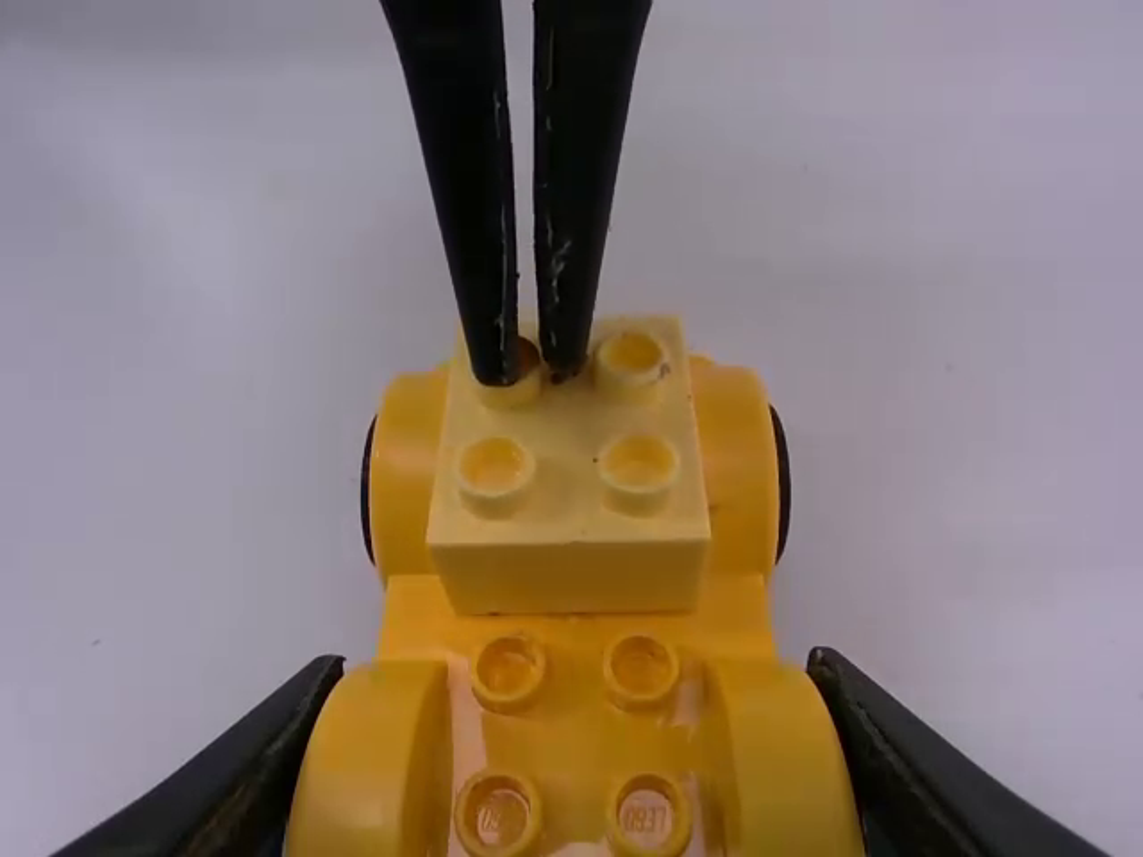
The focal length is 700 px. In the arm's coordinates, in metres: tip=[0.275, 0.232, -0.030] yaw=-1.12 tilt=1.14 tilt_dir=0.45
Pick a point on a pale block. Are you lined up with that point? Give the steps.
Pale block: at (572, 565)
Where the gripper would land if it went straight down: (578, 693)
Error right in the picture ≈ 0.000 m
Error up in the picture ≈ 0.007 m
Picture right, in the arm's axes = (cos(yaw), sin(yaw)) = (cos(-1.12), sin(-1.12)) = (0.436, -0.900)
Picture up, in the arm's axes = (-sin(yaw), cos(yaw)) = (0.900, 0.436)
Move = error right * picture right + error up * picture up = 0.000 * (0.436, -0.900) + 0.007 * (0.900, 0.436) = (0.006, 0.003) m
New position = tip + move = (0.275, 0.232) + (0.006, 0.003) = (0.281, 0.235) m
Length of the move = sqrt(0.006^2 + 0.003^2) = 0.007 m
Lined up (within 0.02 m)? 0.007 < 0.02, so yes
